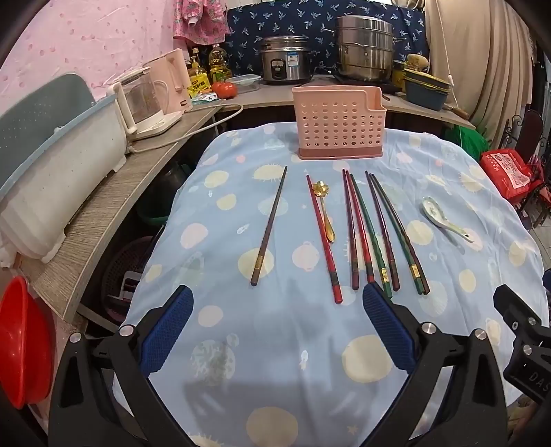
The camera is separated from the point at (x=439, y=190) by 304 mm.
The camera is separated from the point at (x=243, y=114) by 763 mm.
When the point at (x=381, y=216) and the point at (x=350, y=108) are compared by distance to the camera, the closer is the point at (x=381, y=216).
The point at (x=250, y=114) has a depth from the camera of 758 mm.
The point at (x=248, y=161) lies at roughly 439 mm from the camera.
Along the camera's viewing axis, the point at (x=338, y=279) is 238 mm out.
